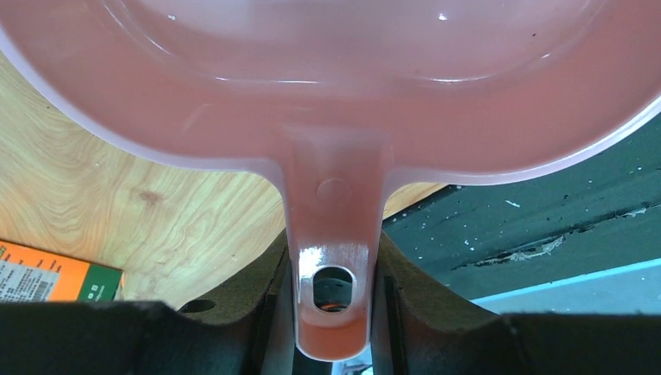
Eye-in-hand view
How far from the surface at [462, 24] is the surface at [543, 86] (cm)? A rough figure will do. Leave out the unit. 3
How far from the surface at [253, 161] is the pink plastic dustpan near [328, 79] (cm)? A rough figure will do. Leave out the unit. 4
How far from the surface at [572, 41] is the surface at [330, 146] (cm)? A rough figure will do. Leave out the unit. 7
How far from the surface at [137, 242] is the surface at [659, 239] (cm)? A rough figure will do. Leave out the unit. 33
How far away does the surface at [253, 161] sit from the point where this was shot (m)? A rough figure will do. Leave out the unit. 0.10
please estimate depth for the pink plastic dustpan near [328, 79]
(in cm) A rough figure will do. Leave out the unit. 12
